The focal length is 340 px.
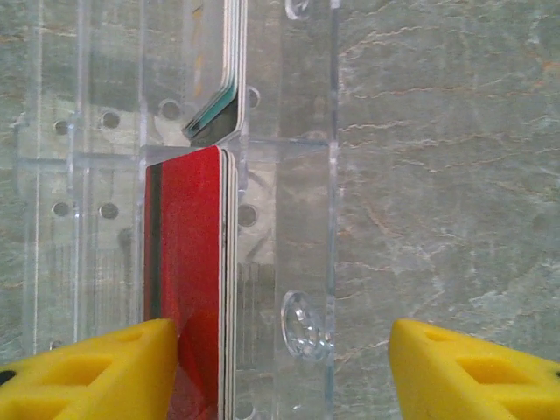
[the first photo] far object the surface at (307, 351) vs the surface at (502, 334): surface at (502, 334)
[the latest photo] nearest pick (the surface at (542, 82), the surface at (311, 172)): surface at (311, 172)
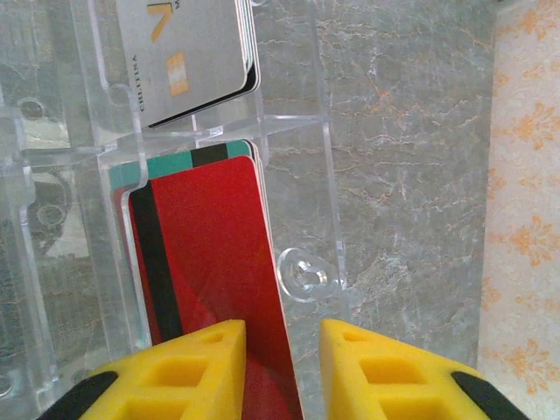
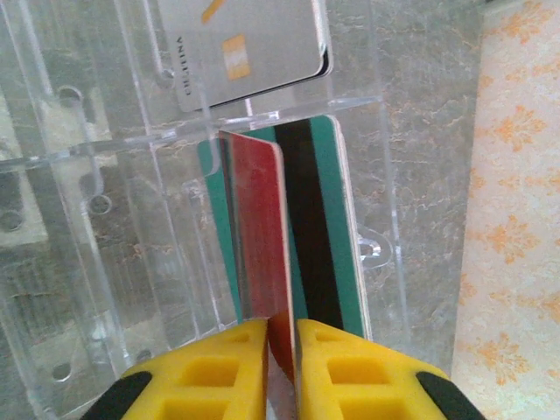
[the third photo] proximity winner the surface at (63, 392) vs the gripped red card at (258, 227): gripped red card at (258, 227)
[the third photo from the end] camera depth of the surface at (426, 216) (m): 0.203
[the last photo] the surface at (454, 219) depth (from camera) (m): 0.384
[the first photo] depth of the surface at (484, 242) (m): 0.214
